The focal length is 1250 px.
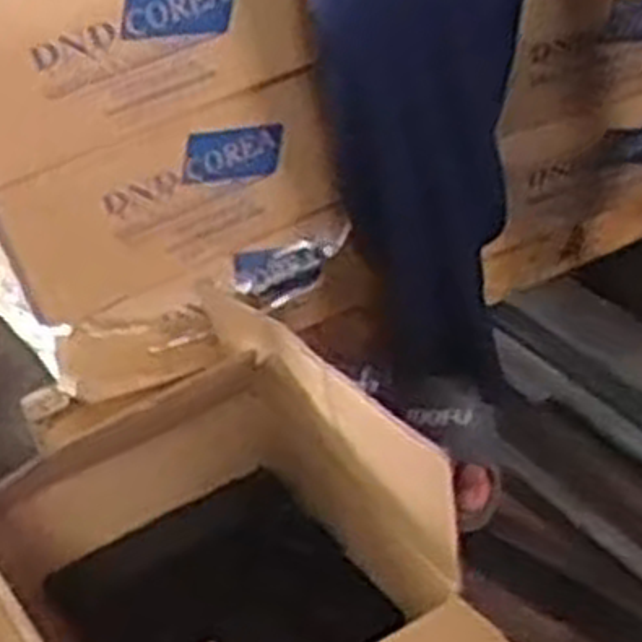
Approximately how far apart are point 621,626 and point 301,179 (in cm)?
45.0

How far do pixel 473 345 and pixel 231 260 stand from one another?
0.799 feet

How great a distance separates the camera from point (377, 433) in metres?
0.910

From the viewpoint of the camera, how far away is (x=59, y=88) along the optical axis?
0.897 meters

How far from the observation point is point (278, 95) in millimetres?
977

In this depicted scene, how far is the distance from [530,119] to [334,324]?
249mm

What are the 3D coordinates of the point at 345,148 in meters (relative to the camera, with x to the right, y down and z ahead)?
(0.020, -0.142, 1.034)

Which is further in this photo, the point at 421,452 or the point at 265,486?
the point at 265,486

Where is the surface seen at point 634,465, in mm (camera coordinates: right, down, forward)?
(283, 130, 1113)

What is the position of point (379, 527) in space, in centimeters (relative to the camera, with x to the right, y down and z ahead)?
(4.7, 16.6, 99.8)

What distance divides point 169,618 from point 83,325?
0.885ft

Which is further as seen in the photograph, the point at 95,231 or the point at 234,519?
the point at 234,519

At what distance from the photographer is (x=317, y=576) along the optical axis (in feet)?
3.634

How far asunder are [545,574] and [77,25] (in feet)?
1.889

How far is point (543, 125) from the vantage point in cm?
110.4

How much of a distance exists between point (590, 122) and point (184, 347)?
1.359 feet

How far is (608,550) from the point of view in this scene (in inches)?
42.14

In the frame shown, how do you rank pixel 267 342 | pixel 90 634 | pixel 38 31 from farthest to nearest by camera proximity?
pixel 90 634 > pixel 267 342 > pixel 38 31

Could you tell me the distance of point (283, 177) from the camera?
3.329ft

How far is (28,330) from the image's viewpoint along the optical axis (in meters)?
1.109

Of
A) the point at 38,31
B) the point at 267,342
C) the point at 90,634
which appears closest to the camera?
the point at 38,31

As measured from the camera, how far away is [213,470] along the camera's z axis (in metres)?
1.122

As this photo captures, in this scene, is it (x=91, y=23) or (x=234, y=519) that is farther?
(x=234, y=519)
